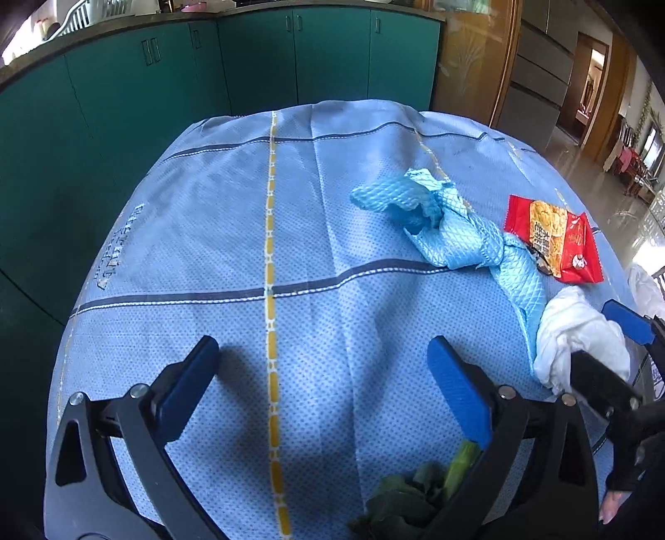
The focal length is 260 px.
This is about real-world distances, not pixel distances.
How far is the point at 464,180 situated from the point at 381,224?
11.7cm

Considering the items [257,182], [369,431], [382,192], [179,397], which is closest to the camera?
[179,397]

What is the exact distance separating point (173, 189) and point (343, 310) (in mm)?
179

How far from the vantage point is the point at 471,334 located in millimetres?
114

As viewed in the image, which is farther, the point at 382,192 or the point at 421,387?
the point at 382,192

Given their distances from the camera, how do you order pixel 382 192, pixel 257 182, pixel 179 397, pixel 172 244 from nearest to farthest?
pixel 179 397 < pixel 382 192 < pixel 172 244 < pixel 257 182

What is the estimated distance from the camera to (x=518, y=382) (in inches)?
3.75

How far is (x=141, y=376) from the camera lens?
100mm

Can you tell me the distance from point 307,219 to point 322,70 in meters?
1.477

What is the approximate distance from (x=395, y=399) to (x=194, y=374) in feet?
0.277

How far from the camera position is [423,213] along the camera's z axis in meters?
0.127

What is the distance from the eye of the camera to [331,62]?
1.110 metres

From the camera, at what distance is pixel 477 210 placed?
17.2cm

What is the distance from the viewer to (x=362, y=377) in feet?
0.342

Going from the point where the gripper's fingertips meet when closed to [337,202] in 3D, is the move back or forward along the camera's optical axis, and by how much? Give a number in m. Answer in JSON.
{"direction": "forward", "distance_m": 0.041}

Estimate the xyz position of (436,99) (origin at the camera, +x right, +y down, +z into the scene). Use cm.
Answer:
(72.2, -106.1, 124.3)

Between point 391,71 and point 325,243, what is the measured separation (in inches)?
61.75

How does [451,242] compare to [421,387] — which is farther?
[451,242]

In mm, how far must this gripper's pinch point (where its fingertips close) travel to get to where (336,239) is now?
56

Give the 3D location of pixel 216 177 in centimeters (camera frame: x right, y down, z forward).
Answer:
(-9.0, -7.7, 19.6)

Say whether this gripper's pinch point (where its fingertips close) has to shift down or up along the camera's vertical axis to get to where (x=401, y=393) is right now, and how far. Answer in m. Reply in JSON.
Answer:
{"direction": "down", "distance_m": 0.021}

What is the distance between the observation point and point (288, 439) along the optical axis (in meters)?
0.088

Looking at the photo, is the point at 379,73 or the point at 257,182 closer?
the point at 257,182

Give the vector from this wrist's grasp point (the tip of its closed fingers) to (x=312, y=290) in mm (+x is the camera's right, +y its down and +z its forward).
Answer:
(-5, -23, 1)

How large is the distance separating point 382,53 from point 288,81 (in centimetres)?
57.8

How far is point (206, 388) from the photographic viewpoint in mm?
91

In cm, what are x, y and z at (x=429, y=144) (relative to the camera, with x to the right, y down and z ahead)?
(11.1, -12.7, 22.8)
